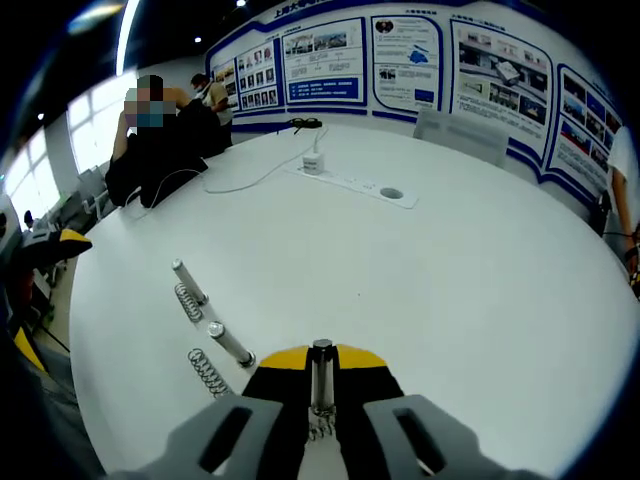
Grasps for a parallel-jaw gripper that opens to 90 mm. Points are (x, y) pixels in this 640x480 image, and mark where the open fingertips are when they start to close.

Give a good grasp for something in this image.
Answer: [[170, 295], [205, 267]]

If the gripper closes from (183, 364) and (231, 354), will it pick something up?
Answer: No

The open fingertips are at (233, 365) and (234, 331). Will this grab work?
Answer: Yes

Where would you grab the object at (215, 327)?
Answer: [[218, 363], [249, 332]]

